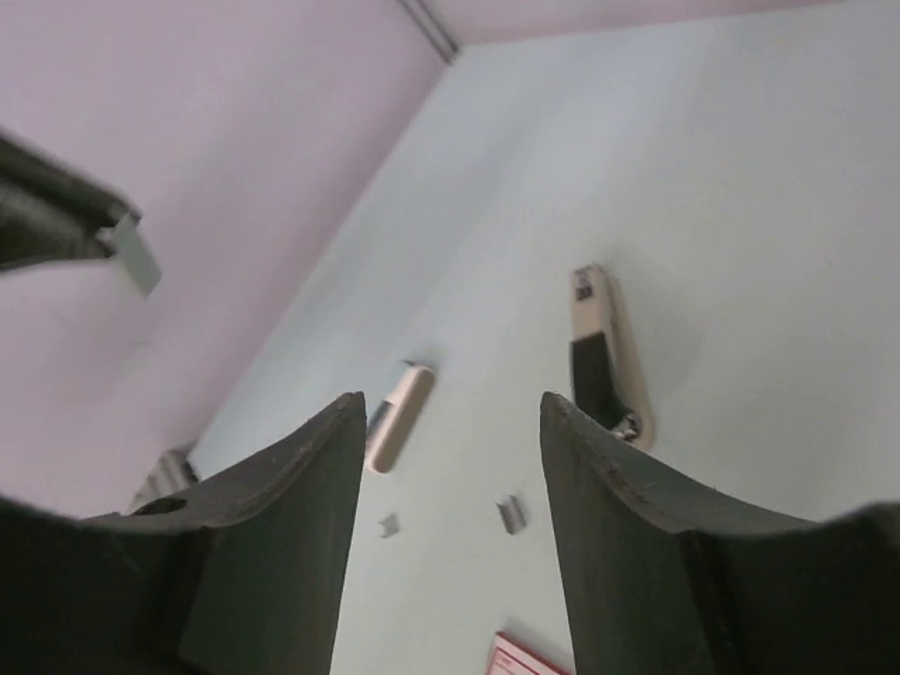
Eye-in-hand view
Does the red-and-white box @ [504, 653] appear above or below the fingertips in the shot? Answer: In the shot, the red-and-white box @ [504, 653] is below the fingertips.
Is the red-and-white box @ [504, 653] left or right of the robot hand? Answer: Right, that's it.
